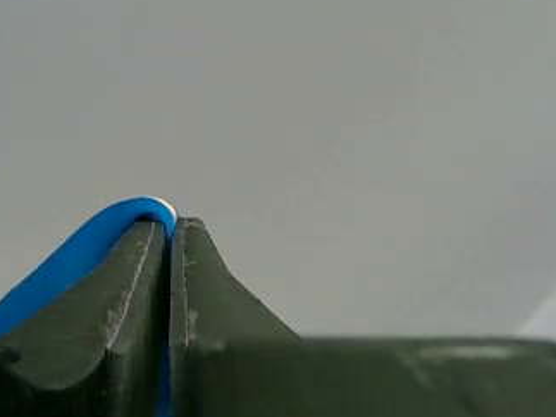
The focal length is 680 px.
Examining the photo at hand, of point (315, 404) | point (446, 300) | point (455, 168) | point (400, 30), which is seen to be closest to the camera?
point (315, 404)

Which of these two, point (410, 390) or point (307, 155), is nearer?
point (410, 390)

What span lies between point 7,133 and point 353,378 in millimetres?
559

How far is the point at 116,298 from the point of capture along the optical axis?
0.094 m

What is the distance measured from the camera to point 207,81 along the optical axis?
0.579 m

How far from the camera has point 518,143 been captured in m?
0.749

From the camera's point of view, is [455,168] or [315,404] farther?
[455,168]

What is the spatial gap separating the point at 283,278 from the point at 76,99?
31.9 cm

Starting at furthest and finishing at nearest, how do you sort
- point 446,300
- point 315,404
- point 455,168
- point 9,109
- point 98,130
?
point 446,300, point 455,168, point 98,130, point 9,109, point 315,404

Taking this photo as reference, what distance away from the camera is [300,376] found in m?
0.036

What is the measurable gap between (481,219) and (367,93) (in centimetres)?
24.4

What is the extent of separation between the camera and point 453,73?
2.180ft

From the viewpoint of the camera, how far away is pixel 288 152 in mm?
653

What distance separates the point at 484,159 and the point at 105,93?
0.414 metres

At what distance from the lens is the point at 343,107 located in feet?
2.115

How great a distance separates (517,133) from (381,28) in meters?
0.222

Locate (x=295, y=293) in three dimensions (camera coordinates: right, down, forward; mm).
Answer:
(17, 94, 774)

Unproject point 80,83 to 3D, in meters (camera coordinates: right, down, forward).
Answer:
(-0.164, -0.103, 0.537)

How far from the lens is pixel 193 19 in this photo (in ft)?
1.776

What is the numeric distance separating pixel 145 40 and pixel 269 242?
26.7 cm

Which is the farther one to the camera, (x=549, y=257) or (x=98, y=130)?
(x=549, y=257)

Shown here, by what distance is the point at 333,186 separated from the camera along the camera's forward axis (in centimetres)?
69.6

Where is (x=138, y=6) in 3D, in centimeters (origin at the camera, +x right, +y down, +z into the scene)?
(-11.1, -16.1, 51.7)
